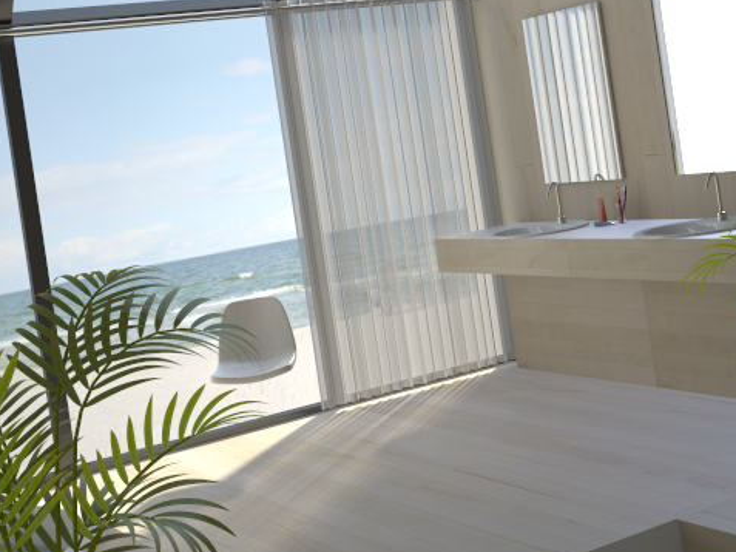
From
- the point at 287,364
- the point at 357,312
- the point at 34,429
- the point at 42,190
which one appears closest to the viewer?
the point at 34,429

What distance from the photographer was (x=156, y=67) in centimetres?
1690

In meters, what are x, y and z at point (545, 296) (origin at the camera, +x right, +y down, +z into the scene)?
(0.92, 0.11, 7.10)

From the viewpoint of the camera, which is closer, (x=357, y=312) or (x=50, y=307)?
(x=50, y=307)

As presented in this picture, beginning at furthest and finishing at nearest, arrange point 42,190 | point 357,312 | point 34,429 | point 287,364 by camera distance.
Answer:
1. point 42,190
2. point 357,312
3. point 287,364
4. point 34,429

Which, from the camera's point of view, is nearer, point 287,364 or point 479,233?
point 287,364

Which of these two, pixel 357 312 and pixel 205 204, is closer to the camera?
pixel 357 312

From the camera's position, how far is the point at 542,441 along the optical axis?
575cm

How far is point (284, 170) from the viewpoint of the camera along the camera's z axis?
1731 cm

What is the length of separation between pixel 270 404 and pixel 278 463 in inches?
447

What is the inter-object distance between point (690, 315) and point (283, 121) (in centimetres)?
227

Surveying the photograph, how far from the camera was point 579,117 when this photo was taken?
6.72 meters

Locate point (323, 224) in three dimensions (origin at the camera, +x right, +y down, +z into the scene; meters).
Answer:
(-0.22, -0.27, 7.05)

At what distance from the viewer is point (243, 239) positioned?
1727cm

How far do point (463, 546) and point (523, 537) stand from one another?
20 cm

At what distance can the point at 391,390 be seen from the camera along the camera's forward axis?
7205 millimetres

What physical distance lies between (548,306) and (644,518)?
8.74 feet

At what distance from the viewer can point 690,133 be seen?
604cm

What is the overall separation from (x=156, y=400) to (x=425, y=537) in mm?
12736

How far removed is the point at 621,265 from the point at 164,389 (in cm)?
1199

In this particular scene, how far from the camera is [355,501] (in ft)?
17.5

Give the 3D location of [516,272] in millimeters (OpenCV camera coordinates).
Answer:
(710, -17, 6560)

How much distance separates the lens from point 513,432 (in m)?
6.00
